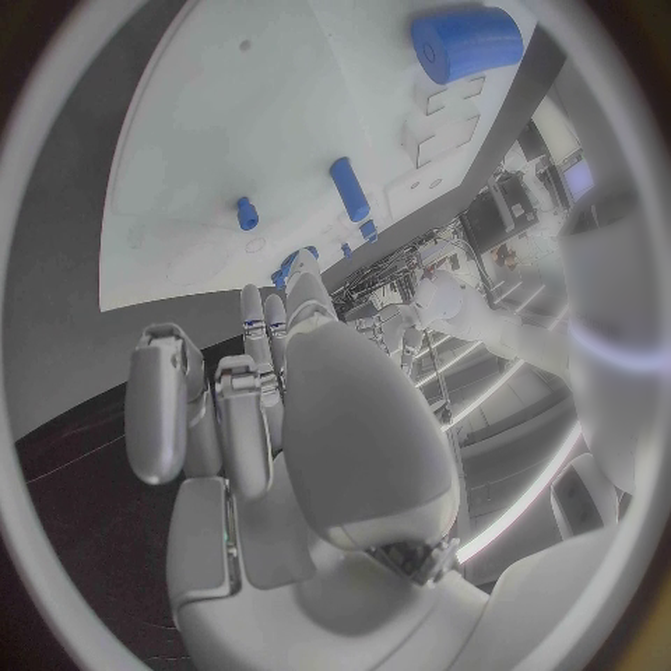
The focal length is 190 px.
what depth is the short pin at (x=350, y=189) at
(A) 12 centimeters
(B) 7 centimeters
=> (A)
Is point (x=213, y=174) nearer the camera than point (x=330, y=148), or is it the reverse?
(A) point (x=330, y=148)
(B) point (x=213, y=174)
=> (B)
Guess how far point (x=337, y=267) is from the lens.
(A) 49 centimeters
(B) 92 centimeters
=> (A)
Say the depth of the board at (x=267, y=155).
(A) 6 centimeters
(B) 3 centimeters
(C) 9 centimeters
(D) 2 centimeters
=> (C)
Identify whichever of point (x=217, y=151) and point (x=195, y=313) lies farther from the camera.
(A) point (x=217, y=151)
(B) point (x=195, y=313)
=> (B)
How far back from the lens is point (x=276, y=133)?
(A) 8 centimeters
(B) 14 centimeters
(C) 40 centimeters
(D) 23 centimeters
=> (A)
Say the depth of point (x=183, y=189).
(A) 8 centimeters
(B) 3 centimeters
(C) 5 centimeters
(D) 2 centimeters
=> (A)
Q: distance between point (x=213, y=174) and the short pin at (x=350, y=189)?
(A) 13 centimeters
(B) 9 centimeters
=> (B)
